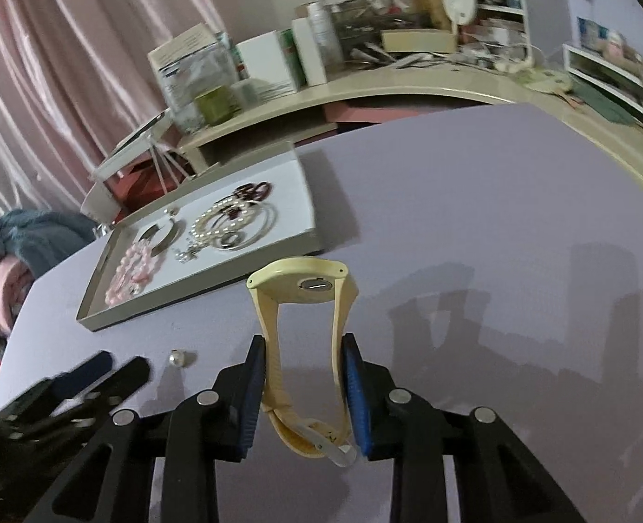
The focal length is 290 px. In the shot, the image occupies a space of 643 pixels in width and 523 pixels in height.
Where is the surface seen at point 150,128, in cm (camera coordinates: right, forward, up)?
(-41.1, 55.4, 33.2)

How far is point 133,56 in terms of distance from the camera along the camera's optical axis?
0.65 meters

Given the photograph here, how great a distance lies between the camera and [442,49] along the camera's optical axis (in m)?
0.62

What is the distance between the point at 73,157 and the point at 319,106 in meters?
0.98

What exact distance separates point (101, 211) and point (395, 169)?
71.7cm

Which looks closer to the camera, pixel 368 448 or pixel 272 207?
pixel 368 448

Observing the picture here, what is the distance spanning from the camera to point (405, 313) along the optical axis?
181 mm

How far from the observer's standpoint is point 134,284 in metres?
0.27

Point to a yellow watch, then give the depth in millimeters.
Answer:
(303, 290), 127 millimeters

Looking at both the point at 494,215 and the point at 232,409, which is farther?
the point at 494,215

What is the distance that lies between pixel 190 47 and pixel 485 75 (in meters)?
0.79

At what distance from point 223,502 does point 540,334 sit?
0.23 meters

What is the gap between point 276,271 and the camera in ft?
0.39

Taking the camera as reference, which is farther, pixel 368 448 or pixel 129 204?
pixel 129 204

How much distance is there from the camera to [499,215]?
21.2cm

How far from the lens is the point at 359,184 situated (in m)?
0.28

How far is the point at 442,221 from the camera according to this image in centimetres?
22.5

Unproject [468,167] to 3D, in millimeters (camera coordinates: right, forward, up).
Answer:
(154, 262, 99)
